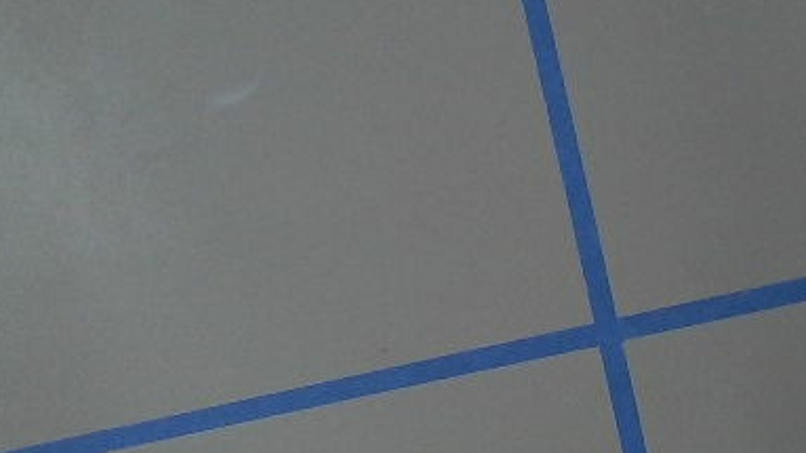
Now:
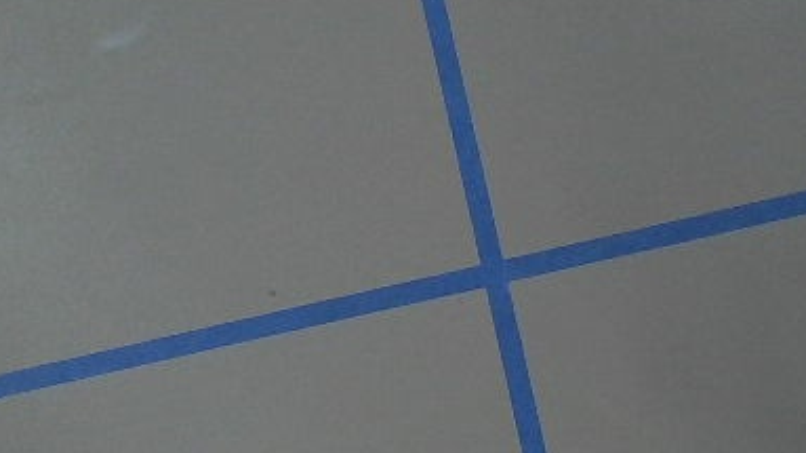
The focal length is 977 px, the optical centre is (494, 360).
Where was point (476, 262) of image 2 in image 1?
[589, 320]
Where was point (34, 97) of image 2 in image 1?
[152, 154]
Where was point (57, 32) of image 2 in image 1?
[174, 89]
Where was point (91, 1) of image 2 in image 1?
[206, 57]
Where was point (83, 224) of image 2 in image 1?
[200, 280]
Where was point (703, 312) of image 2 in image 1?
out of view
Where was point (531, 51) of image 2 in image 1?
[647, 102]
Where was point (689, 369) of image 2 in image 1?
out of view
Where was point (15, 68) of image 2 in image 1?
[134, 125]
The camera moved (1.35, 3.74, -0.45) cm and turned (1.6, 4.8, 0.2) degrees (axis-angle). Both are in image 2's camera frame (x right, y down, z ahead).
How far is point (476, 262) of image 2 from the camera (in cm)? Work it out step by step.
In image 1: (589, 320)
Lens distortion: small
Corrected for the turn = (589, 320) rotated by (-1.6, -4.8, -0.2) degrees = (507, 347)
Parallax in y = 347 - 262 = 85 px
Pixels from centre = 347 - 360 = -13 px
Depth = (focal length × move down - pixels from centre × move ahead) / parallax = (977 × 3.74 - (-13) × (-0.45)) / 85 = (3653.98 - 5.85) / 85 = 3648.13 / 85 = 42.9 cm
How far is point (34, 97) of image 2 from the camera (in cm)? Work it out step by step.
In image 1: (152, 154)
Lens distortion: small
Corrected for the turn = (152, 154) rotated by (-1.6, -4.8, -0.2) degrees = (59, 177)
Parallax in y = 177 - 97 = 80 px
Pixels from centre = 177 - 360 = -183 px
Depth = (focal length × move down - pixels from centre × move ahead) / parallax = (977 × 3.74 - (-183) × (-0.45)) / 80 = (3653.98 - 82.35) / 80 = 3571.63 / 80 = 44.6 cm
